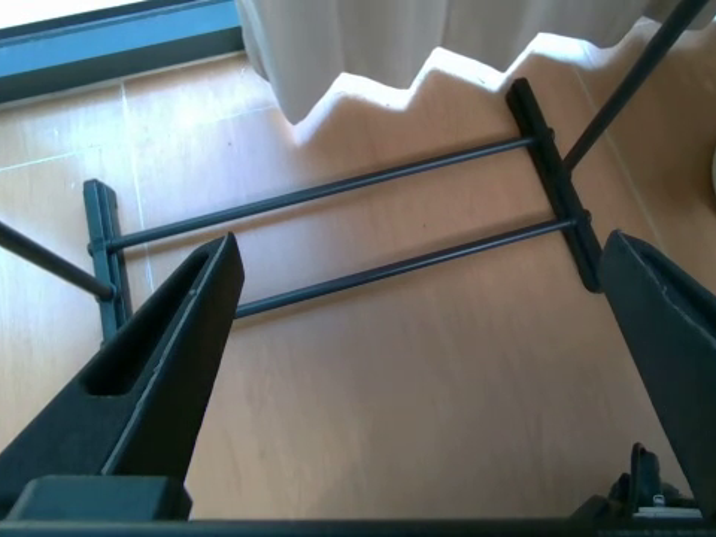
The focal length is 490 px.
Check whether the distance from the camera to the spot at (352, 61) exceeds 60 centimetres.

Yes.

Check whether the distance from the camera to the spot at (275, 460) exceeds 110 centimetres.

No.

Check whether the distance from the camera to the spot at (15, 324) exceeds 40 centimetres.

Yes.

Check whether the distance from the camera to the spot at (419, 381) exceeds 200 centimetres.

No.

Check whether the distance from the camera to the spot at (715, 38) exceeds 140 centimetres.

No.

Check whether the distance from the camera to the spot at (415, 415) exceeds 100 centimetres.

No.

